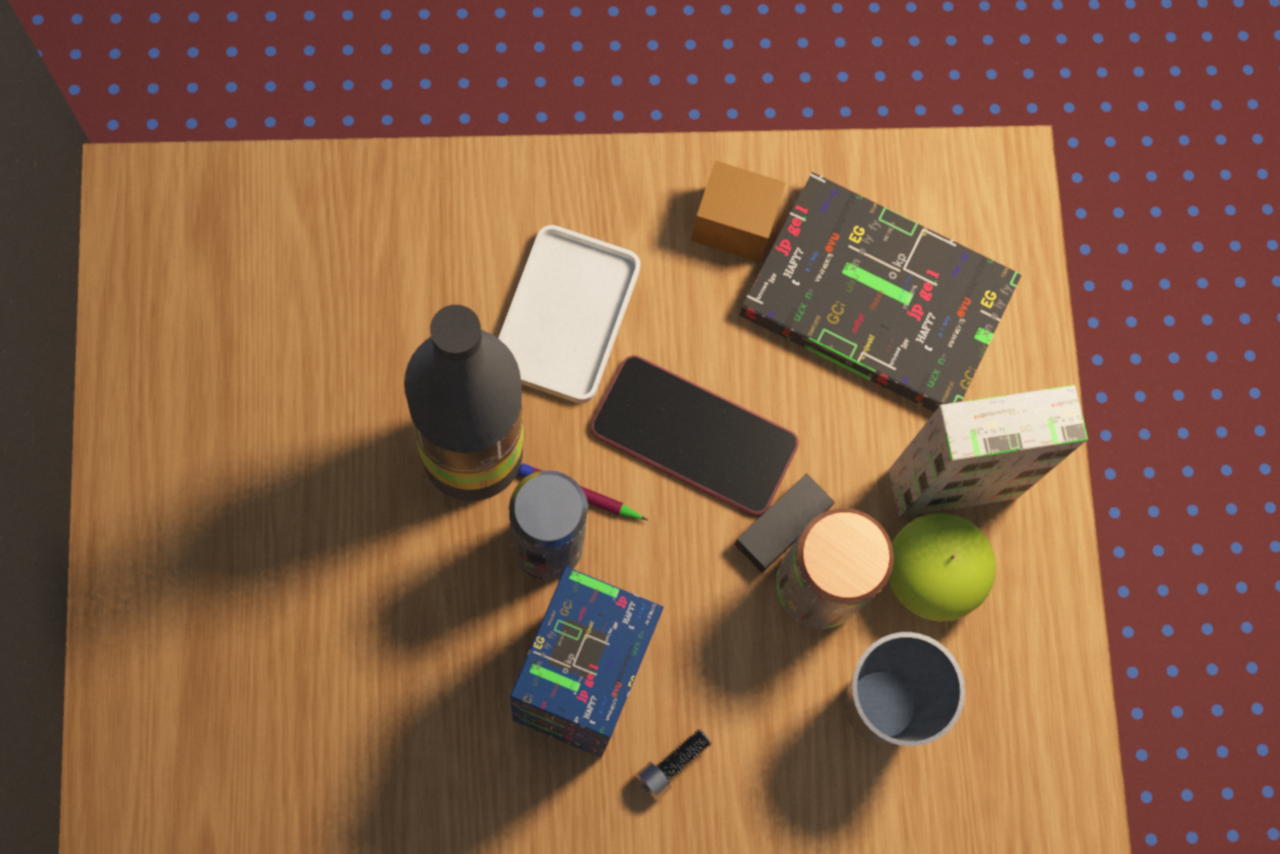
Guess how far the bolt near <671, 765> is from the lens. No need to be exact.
4 feet.
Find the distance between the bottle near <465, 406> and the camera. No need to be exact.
4 feet.
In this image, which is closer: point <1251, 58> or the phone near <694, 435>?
The phone near <694, 435>.
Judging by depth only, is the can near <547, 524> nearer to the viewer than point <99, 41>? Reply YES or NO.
YES.
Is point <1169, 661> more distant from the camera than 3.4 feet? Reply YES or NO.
YES.
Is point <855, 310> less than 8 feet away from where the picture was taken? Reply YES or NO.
YES.
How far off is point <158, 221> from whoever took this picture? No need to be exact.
5 feet.
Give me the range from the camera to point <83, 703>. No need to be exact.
4 feet.
